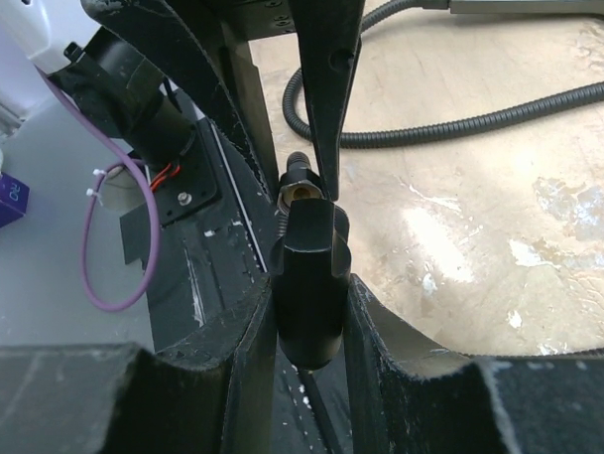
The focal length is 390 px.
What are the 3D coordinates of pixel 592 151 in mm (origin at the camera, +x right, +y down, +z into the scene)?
(217, -56, 282)

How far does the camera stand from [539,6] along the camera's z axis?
1.152 ft

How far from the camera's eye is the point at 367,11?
0.460m

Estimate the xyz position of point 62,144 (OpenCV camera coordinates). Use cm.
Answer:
(-32.9, -11.3, 54.5)

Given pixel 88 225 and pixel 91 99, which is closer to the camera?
pixel 91 99

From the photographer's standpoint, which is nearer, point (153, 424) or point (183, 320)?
point (153, 424)

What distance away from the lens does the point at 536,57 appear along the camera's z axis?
0.341m

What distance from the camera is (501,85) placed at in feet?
1.114

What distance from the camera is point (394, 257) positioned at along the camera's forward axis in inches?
11.77

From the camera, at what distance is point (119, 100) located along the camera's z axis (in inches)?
13.16

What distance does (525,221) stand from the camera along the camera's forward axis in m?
0.276

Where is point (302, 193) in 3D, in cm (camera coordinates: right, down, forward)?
(0.1, -1.6, 18.9)

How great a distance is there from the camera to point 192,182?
0.407m

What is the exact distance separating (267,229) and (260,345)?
0.269 metres

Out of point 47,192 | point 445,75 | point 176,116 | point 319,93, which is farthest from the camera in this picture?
point 47,192

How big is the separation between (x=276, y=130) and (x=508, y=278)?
26.6 centimetres

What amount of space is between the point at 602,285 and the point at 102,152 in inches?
20.98

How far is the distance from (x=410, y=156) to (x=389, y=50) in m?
0.146

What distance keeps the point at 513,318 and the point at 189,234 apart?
0.283 meters

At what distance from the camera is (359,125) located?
1.234ft

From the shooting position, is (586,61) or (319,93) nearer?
(319,93)

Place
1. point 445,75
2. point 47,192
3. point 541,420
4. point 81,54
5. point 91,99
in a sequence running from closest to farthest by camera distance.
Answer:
1. point 541,420
2. point 81,54
3. point 91,99
4. point 445,75
5. point 47,192

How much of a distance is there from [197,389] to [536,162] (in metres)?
0.322
